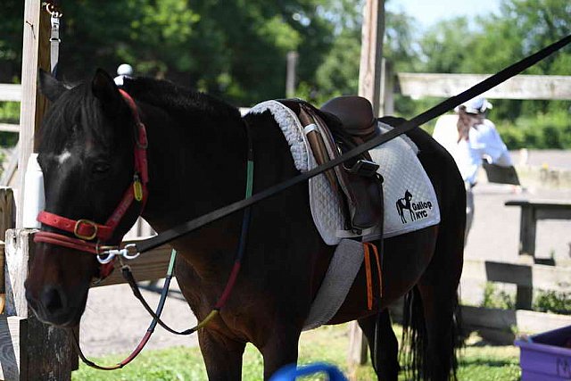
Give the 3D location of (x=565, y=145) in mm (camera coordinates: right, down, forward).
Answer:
(10690, -1705, 56433)

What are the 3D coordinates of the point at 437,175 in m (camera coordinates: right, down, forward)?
(0.86, -0.09, 8.39)

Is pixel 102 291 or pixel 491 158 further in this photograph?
pixel 102 291

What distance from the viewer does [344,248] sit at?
20.7ft

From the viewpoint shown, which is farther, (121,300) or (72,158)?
(121,300)

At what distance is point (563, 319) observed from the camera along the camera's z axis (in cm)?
1170

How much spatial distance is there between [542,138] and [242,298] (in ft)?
171

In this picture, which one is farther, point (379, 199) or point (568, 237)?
point (568, 237)

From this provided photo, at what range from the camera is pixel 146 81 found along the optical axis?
17.6ft

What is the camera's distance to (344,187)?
6363mm

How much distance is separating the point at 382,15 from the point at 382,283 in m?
4.07

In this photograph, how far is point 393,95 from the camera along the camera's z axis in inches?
509

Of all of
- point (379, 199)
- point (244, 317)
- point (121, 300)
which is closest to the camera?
point (244, 317)

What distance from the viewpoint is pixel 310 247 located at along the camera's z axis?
597 cm

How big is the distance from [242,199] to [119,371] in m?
4.96

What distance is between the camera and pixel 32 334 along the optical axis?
6.36 meters

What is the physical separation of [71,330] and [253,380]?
4226mm

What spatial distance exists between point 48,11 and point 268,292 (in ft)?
6.14

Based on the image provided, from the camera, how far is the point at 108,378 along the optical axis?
390 inches

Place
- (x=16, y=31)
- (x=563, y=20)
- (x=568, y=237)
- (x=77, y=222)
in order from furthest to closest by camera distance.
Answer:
(x=563, y=20), (x=16, y=31), (x=568, y=237), (x=77, y=222)

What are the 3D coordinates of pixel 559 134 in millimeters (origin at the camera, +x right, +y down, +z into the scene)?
(10584, -2169, 56965)

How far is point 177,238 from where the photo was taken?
210 inches

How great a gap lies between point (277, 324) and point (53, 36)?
1824 mm
